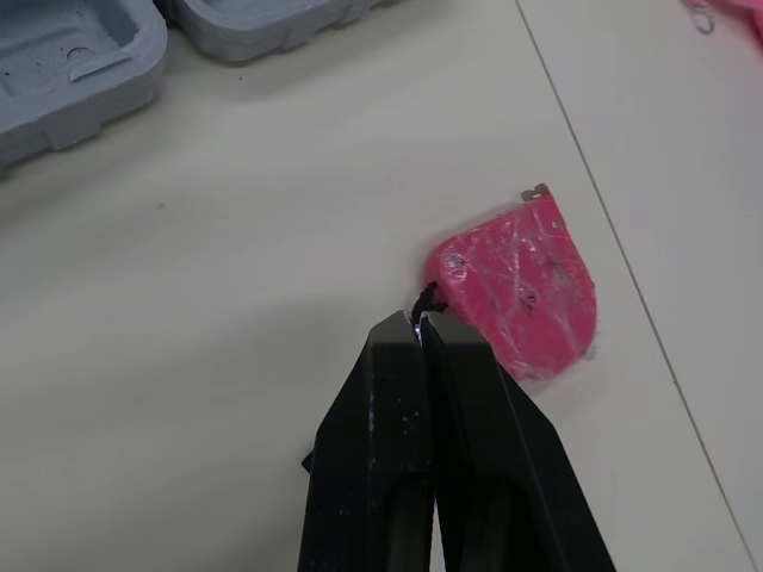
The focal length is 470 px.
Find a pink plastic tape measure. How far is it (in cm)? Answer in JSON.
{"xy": [520, 286], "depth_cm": 16.2}
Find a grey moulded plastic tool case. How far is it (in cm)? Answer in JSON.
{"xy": [70, 54], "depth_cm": 12.7}
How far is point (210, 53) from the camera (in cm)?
14.8
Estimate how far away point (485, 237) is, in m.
0.161
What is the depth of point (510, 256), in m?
0.164
